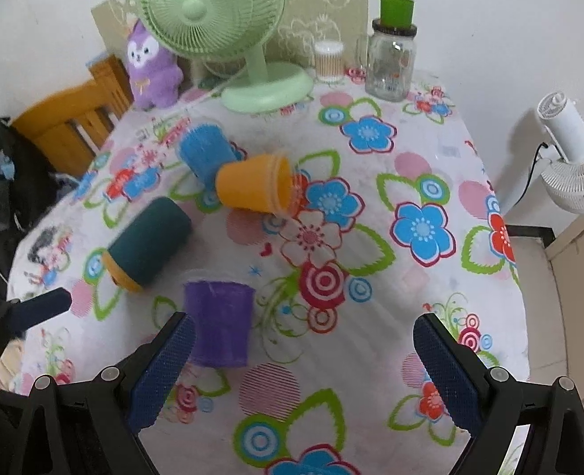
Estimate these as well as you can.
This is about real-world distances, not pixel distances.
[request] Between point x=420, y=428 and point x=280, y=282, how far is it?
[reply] 21.0 centimeters.
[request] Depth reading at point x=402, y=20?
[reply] 29.6 centimeters.
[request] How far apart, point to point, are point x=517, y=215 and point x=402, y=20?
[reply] 105.8 centimeters.
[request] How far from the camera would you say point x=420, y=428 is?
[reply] 19.3 centimeters.
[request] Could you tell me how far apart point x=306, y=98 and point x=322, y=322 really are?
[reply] 38.1 centimeters.
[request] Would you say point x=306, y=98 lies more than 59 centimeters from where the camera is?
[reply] No.
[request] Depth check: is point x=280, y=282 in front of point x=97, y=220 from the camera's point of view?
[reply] Yes.
